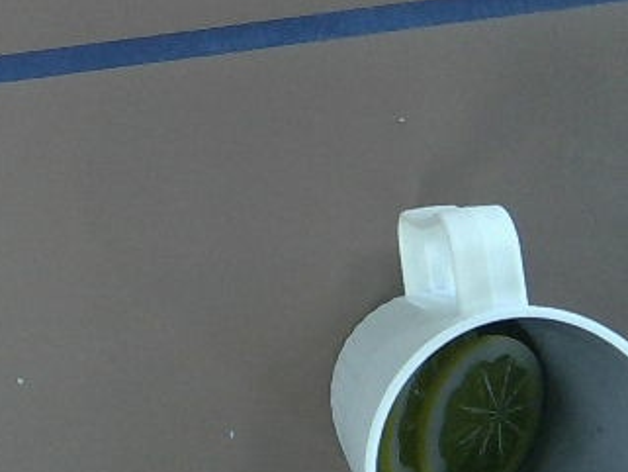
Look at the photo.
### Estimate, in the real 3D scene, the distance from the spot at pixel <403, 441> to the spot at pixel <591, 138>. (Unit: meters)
That's roughly 0.130 m.

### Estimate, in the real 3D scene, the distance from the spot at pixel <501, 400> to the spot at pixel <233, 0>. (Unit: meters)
That's roughly 0.167 m.

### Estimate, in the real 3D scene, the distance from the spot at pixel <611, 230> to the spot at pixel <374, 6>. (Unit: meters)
That's roughly 0.118 m.

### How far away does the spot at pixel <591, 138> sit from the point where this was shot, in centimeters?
About 34.2 cm.

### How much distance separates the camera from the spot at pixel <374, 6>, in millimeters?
I'd say 333 mm.

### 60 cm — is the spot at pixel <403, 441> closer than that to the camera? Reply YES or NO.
YES

